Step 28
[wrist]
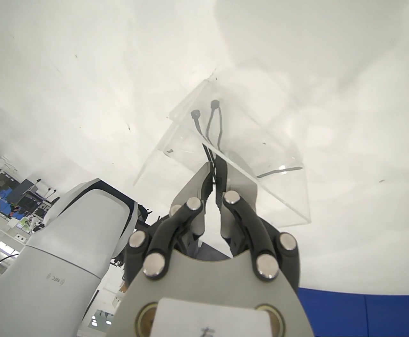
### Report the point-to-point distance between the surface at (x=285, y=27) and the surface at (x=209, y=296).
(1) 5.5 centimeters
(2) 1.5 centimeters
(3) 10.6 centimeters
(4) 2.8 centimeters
(3) 10.6 centimeters

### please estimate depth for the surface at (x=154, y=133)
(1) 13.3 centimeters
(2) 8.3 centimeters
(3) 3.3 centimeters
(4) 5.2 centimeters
(1) 13.3 centimeters

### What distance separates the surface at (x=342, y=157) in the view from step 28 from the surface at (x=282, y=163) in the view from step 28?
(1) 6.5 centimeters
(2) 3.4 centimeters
(2) 3.4 centimeters

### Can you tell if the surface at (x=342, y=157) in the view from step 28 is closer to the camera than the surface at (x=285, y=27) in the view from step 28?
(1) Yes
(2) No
(2) No

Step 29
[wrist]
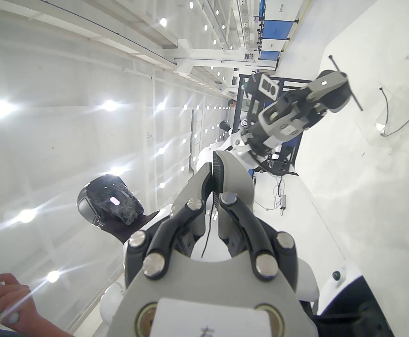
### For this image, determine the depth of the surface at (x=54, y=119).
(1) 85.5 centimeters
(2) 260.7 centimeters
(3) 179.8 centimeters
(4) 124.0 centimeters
(2) 260.7 centimeters

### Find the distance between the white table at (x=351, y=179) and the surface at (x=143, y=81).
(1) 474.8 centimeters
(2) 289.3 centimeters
(1) 474.8 centimeters

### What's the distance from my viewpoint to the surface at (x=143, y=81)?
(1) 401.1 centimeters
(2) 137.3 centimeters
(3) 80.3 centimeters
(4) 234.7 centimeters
(1) 401.1 centimeters

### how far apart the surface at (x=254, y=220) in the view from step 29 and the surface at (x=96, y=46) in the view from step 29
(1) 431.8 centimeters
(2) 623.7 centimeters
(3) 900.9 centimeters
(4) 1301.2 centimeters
(1) 431.8 centimeters

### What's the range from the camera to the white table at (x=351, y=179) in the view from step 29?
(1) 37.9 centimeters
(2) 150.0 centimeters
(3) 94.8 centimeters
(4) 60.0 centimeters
(1) 37.9 centimeters

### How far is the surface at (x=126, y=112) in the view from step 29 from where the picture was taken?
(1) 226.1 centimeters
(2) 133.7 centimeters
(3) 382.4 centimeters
(3) 382.4 centimeters

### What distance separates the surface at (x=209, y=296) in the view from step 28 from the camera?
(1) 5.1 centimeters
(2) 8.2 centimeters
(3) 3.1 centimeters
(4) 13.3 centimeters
(1) 5.1 centimeters

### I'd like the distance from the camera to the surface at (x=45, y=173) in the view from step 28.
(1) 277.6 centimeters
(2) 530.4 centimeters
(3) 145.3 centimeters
(1) 277.6 centimeters

